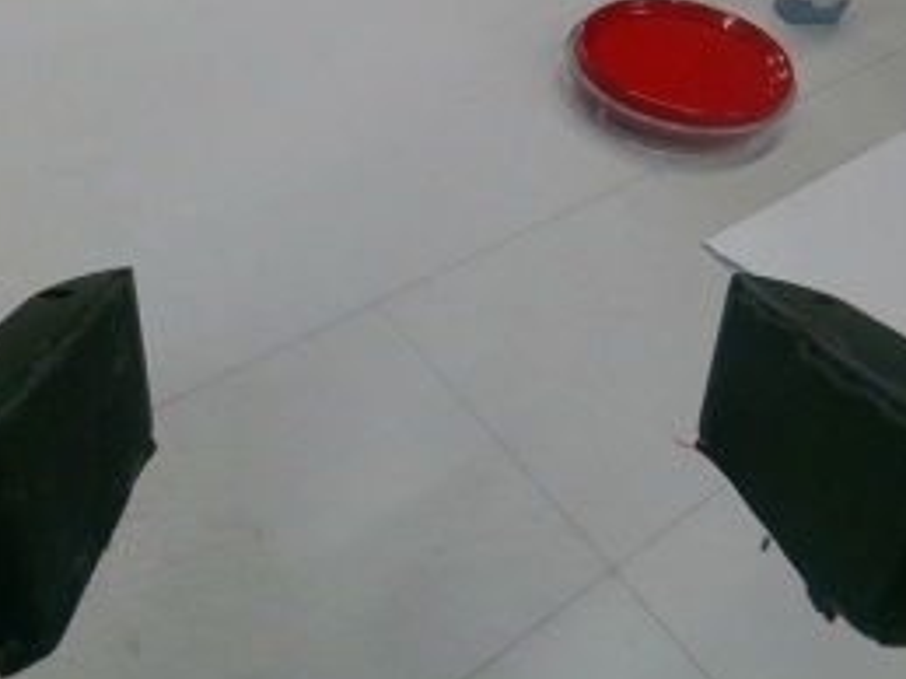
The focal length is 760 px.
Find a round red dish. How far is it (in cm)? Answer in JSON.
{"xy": [673, 57], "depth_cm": 26.9}
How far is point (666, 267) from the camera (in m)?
0.22
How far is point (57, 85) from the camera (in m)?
0.26
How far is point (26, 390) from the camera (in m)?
0.08
